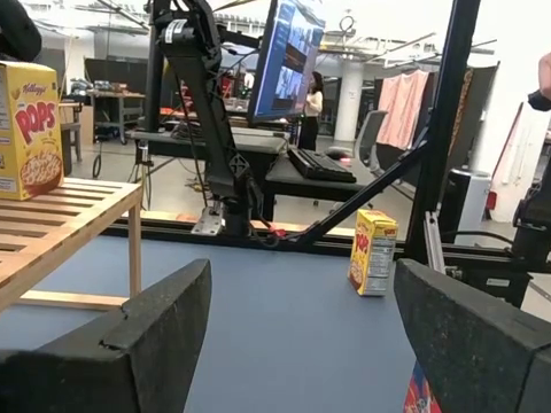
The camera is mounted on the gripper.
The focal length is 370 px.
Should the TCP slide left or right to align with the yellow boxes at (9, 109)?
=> Left.
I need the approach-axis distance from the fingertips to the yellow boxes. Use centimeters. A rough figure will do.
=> Something like 23 centimeters.
